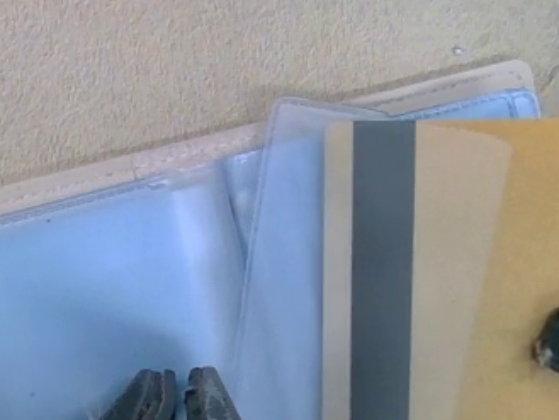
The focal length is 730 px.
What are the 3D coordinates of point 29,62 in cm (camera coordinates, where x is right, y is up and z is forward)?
(-4.9, 2.9, 14.2)

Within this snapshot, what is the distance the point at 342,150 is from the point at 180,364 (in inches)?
2.20

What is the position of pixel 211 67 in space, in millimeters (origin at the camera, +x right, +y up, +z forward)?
(-15, 30, 157)

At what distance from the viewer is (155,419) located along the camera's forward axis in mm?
110

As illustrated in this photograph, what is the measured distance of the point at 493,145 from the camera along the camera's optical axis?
156 mm

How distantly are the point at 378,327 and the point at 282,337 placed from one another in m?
0.020

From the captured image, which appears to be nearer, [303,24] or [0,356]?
[0,356]

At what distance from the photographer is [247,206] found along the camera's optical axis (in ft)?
0.511

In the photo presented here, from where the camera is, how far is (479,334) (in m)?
0.156

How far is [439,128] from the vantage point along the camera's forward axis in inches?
6.16

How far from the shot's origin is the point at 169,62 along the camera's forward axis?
15.3 centimetres

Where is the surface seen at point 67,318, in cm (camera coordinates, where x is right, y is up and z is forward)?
(-4.3, -2.2, 14.2)

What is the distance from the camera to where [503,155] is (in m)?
0.156

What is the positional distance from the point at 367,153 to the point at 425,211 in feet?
0.056

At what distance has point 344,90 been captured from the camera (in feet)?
0.556

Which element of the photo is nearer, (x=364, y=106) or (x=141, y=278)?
(x=141, y=278)

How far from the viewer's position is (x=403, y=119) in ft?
0.514

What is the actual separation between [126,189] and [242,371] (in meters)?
0.045

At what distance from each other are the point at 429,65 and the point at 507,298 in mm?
58

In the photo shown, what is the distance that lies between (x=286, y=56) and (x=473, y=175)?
47 mm
